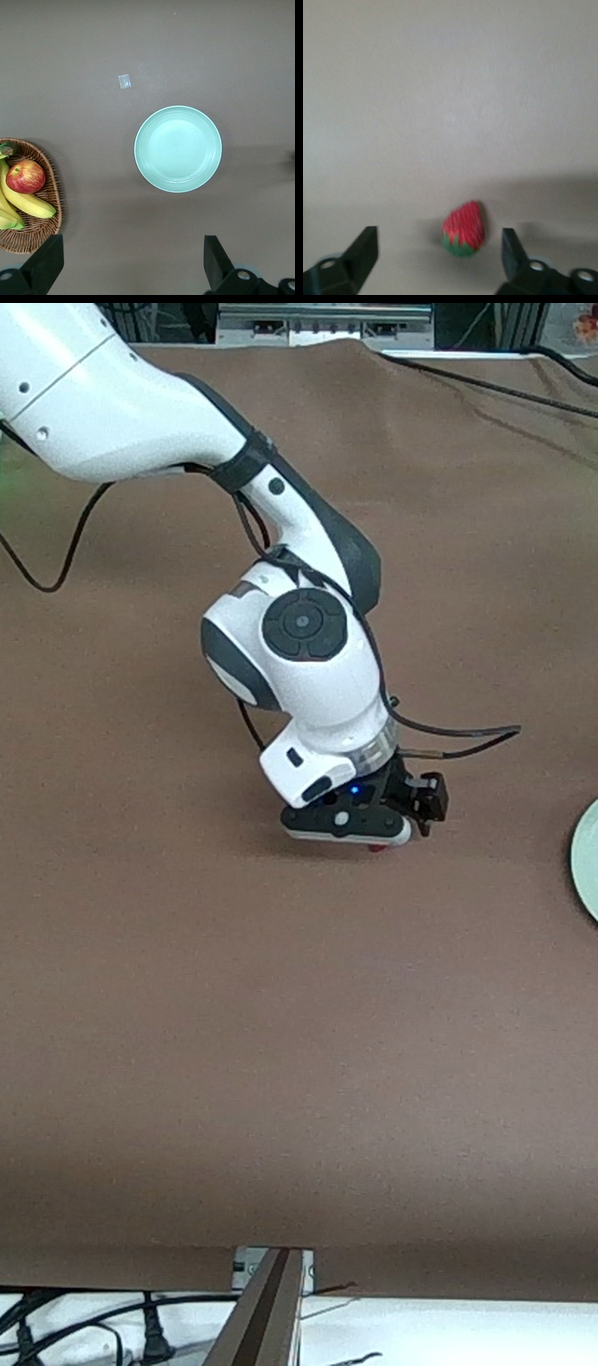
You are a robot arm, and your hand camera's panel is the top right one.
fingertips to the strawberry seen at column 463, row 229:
2 cm
